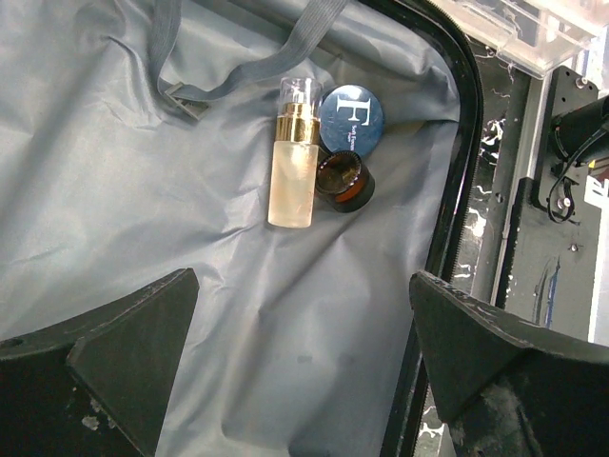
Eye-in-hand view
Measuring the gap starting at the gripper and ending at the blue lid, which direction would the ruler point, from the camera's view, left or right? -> right
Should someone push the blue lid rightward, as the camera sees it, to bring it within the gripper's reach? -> no
